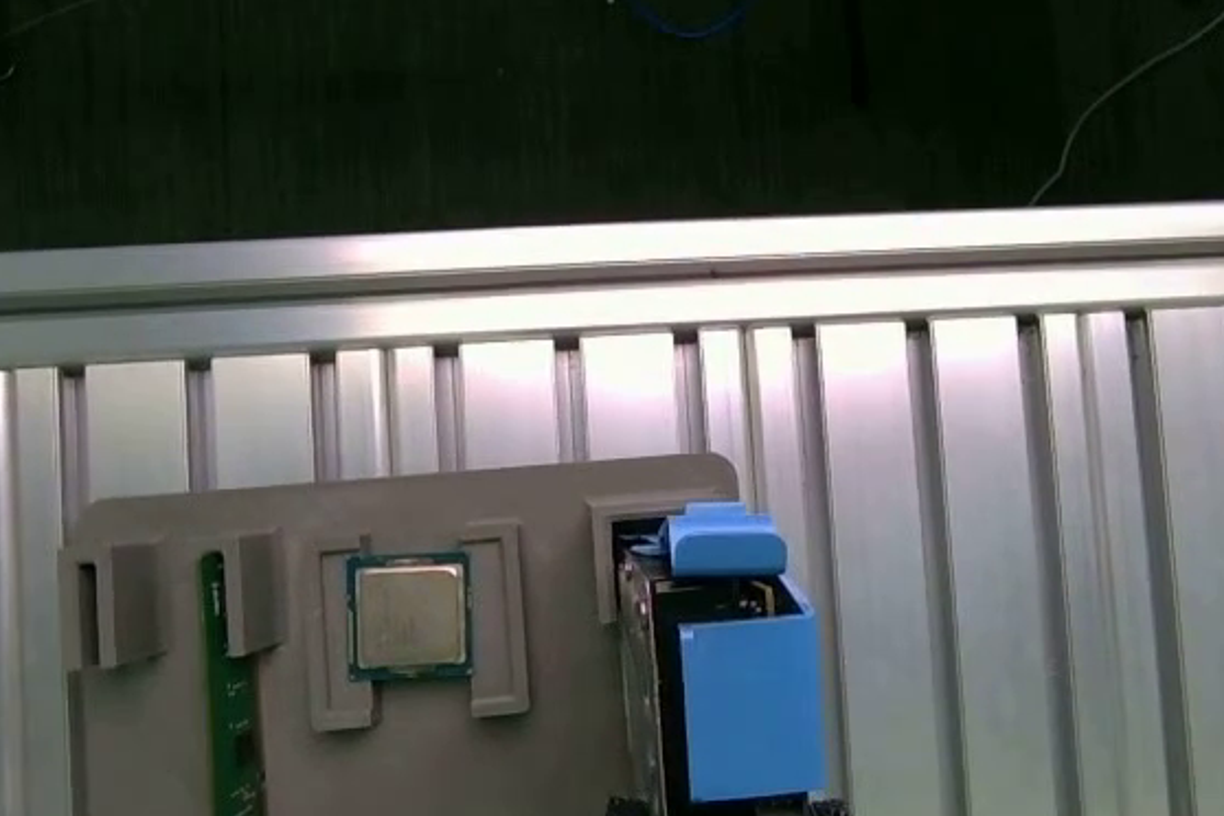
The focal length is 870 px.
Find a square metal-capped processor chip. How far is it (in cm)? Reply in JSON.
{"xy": [409, 597], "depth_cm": 26.0}
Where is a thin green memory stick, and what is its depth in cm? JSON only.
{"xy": [240, 777], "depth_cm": 25.1}
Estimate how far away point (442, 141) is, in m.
1.121
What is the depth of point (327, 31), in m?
1.117
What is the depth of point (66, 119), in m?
1.084
